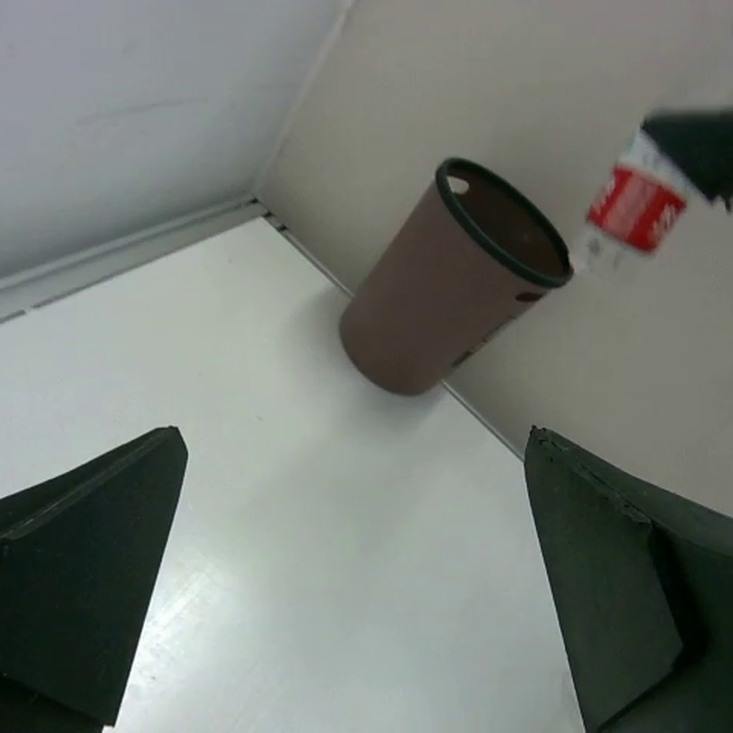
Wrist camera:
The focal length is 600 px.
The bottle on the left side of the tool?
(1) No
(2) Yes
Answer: (1)
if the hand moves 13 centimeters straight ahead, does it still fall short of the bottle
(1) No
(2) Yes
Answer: (2)
